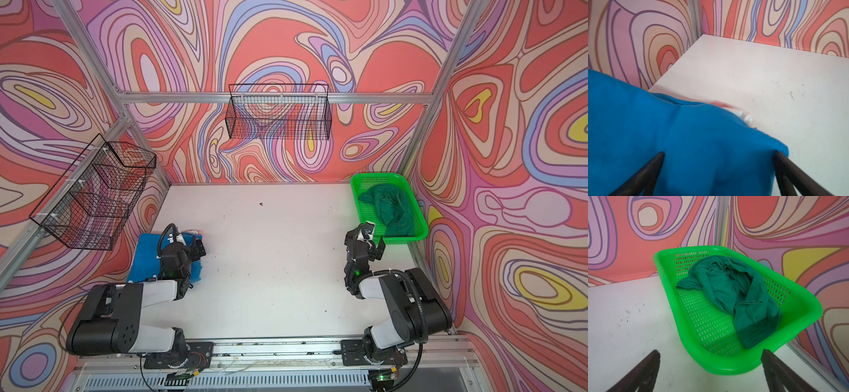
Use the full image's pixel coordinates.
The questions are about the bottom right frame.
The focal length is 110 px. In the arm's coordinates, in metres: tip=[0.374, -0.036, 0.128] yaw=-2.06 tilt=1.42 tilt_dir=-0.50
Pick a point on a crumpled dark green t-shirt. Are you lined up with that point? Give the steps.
Crumpled dark green t-shirt: pixel (736, 294)
Going straight down, the gripper lands at: (706, 370)
Gap right in the image: about 0.078 m
Gap up in the image: about 0.183 m
Image right, in the arm's axes = (cos(yaw), sin(yaw)) = (cos(-2.06), sin(-2.06)) = (-0.470, -0.883)
Image up, in the arm's axes = (-sin(yaw), cos(yaw)) = (0.883, -0.470)
Move = gap right * image right + gap up * image up = 0.078 * (-0.470, -0.883) + 0.183 * (0.883, -0.470) = (0.125, -0.155) m
New position = tip + move = (0.374, -0.036) + (0.125, -0.155) = (0.499, -0.191) m
Length of the move = sqrt(0.125^2 + (-0.155)^2) = 0.199 m
Lined up (within 0.02 m)? 0.199 >= 0.02, so no
